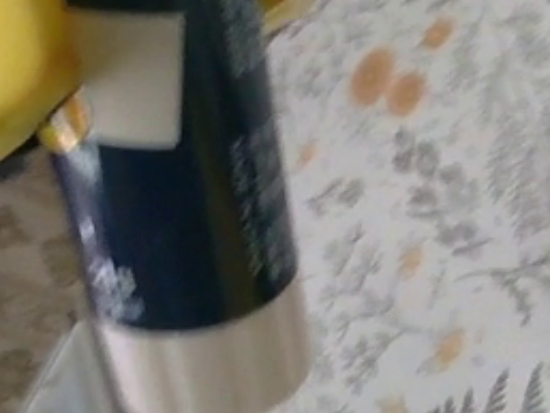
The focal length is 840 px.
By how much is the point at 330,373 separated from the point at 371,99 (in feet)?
0.553

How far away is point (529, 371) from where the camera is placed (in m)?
0.354

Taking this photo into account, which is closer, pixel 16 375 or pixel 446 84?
pixel 446 84

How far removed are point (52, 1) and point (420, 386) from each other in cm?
36.1

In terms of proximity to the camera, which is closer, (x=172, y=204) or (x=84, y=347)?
(x=172, y=204)

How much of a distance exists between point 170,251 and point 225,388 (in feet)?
0.059

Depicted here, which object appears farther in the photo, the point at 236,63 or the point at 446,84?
the point at 446,84

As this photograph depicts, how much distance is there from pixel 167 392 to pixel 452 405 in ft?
1.026

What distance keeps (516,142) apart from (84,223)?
347 mm

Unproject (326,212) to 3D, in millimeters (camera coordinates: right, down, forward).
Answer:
(31, 4, 509)

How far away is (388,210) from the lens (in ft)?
1.524

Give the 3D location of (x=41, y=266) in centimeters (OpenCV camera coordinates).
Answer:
(-20.9, 5.4, 75.2)

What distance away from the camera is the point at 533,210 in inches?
14.97

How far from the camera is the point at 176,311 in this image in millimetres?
86

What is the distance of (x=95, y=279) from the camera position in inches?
3.49

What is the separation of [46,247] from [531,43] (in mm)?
481

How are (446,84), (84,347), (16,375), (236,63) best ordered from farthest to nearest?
(16,375)
(84,347)
(446,84)
(236,63)

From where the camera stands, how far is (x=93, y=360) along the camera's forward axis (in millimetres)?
706

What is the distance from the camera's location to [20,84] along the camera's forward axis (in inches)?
2.70

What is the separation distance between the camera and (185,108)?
0.077 meters

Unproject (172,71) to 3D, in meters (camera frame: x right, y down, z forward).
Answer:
(-0.009, -0.012, 0.075)

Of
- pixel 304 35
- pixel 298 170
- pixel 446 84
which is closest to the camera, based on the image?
pixel 446 84

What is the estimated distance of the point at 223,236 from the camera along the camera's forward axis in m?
0.084
